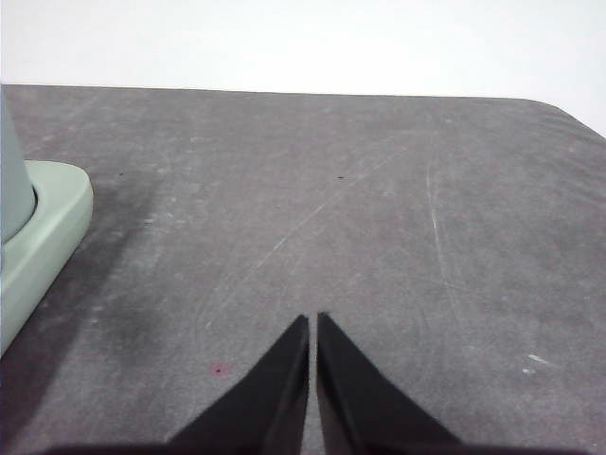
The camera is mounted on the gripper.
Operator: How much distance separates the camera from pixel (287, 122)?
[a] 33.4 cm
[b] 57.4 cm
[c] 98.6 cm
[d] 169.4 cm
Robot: b
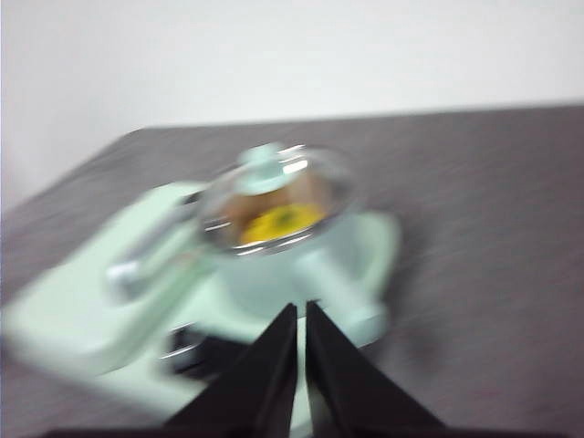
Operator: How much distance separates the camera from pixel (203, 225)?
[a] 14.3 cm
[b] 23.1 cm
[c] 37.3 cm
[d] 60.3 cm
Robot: c
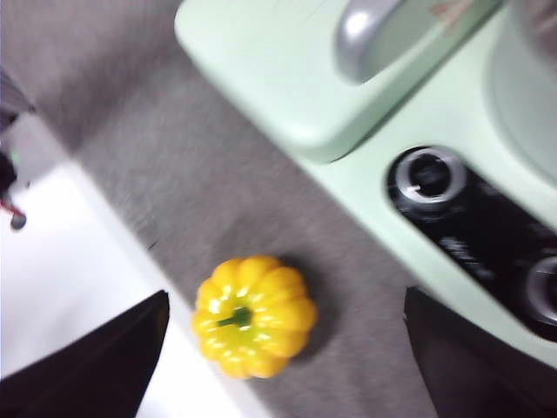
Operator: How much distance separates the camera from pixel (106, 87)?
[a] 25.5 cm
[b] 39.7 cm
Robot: b
